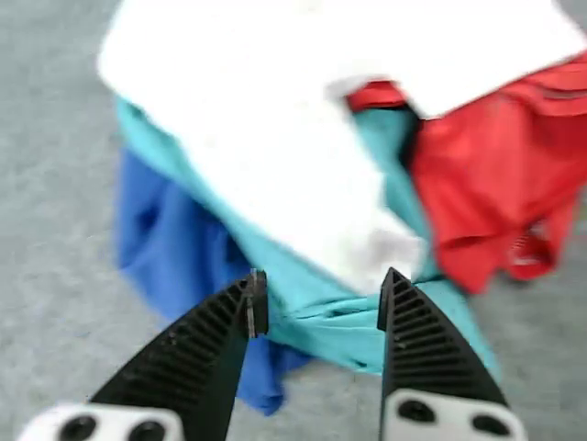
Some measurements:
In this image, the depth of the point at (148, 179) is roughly 25.2 cm.
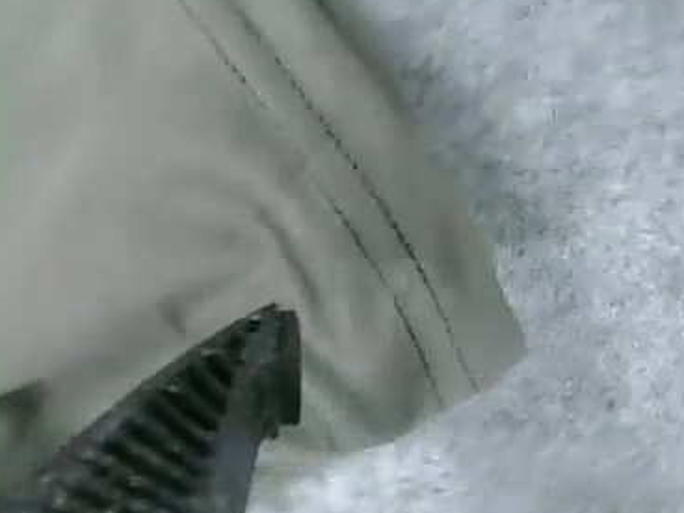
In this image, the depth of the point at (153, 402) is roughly 10.7 cm.
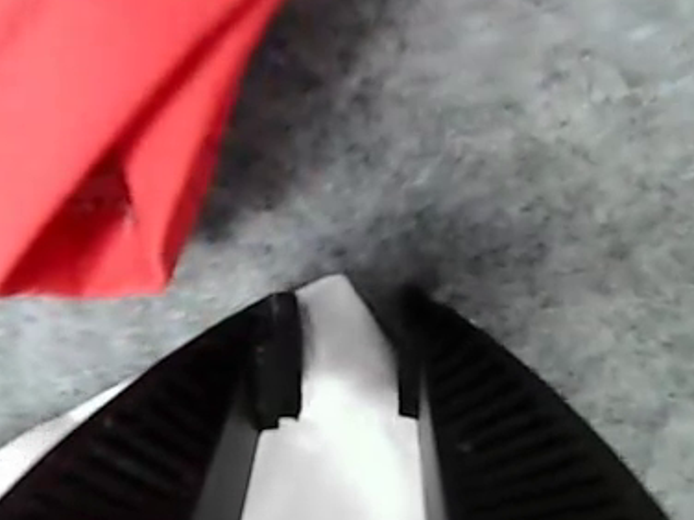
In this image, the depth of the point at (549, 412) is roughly 10.2 cm.
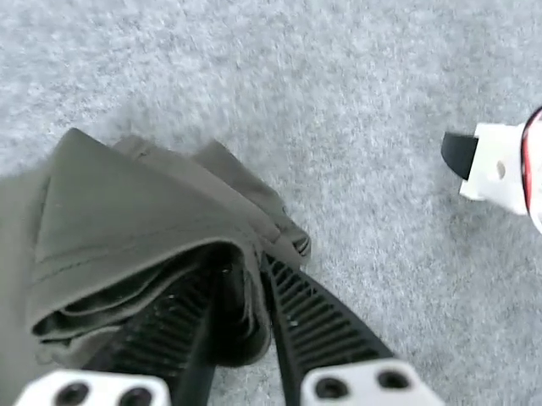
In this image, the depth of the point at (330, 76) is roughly 28.0 cm.
